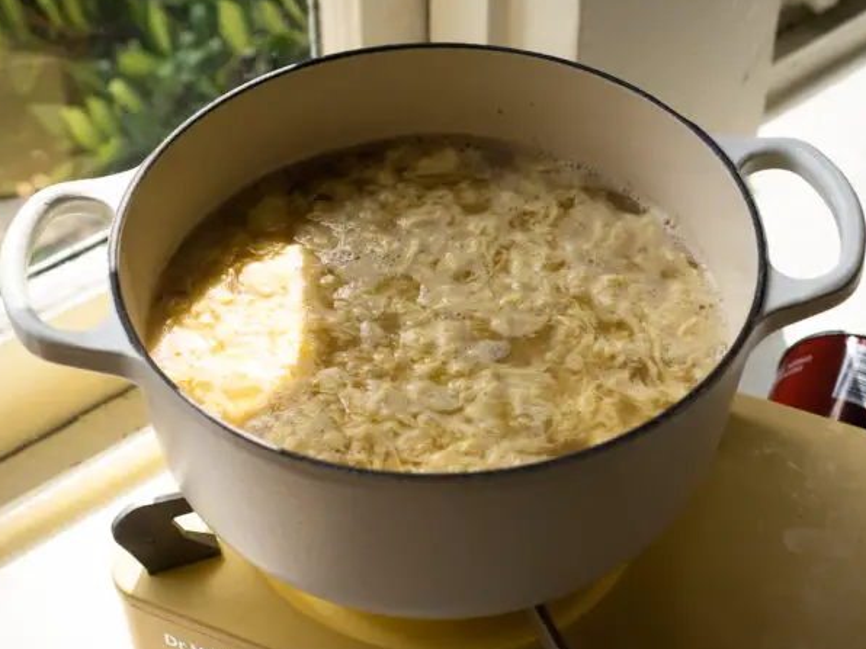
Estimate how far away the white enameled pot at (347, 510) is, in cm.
53.2
